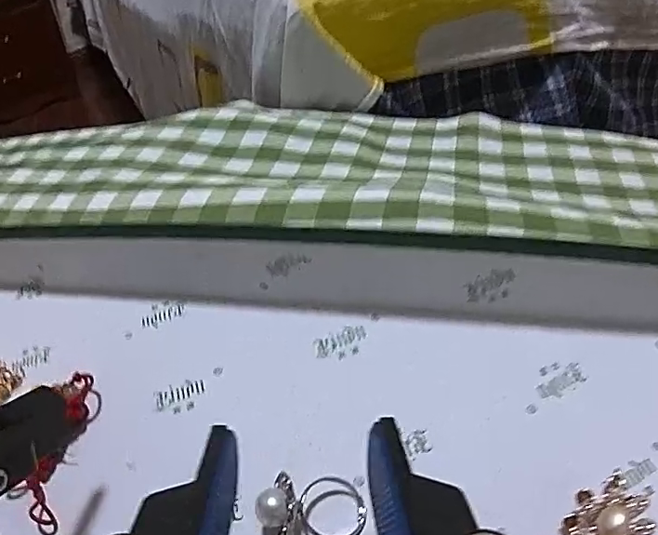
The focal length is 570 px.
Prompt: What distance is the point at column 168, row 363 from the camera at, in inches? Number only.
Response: 7.9

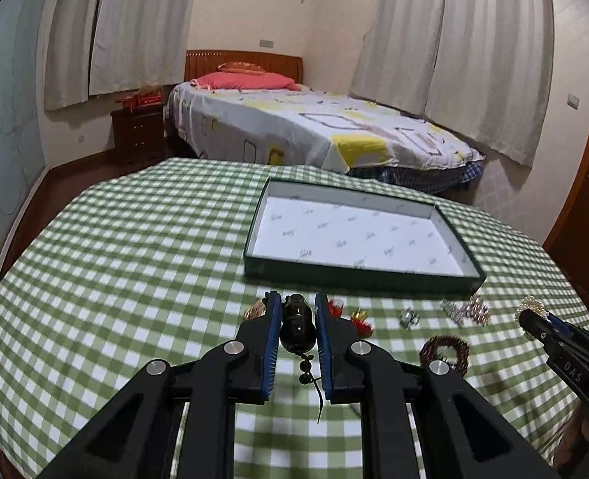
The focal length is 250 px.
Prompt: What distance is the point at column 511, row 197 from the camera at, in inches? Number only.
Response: 49.3

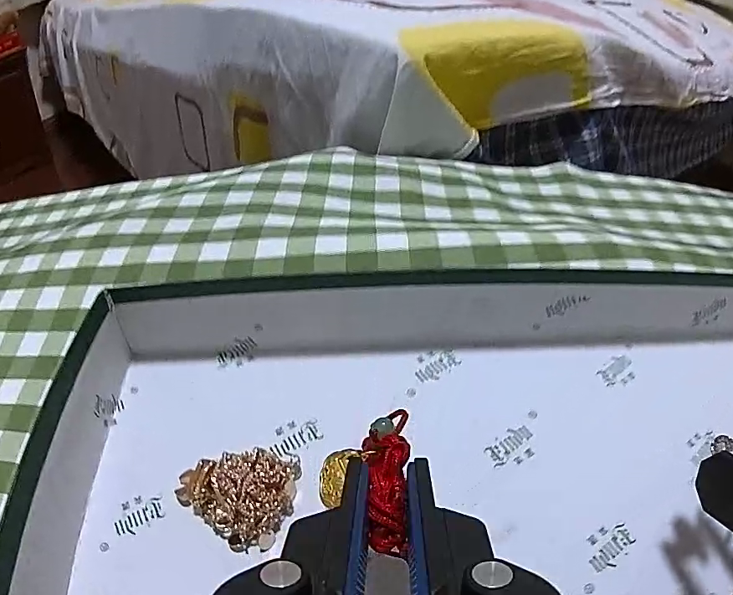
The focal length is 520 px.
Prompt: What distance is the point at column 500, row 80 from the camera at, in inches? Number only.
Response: 15.3

